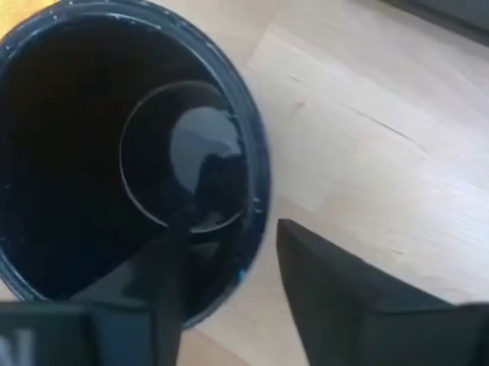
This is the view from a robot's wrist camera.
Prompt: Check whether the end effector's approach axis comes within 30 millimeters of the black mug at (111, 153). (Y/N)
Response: N

